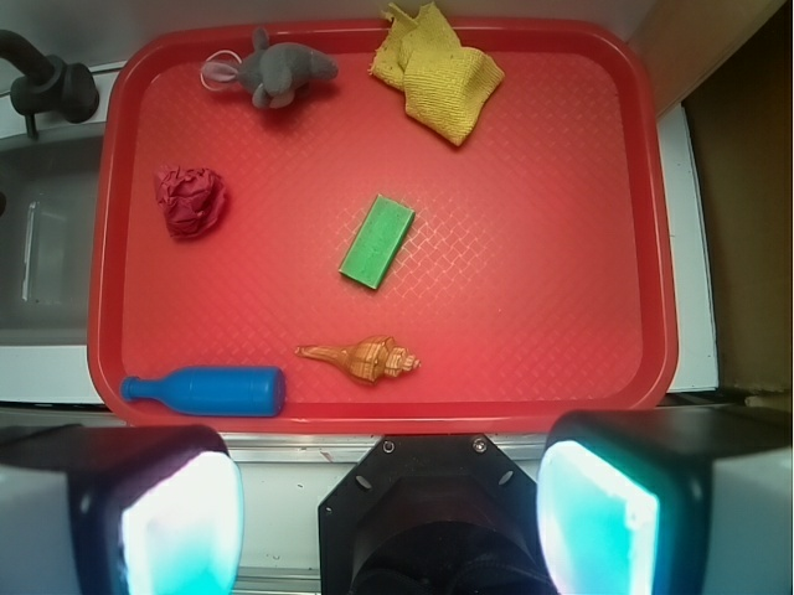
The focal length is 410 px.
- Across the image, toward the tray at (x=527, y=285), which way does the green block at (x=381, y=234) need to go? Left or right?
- Right.
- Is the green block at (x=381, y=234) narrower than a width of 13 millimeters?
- No.
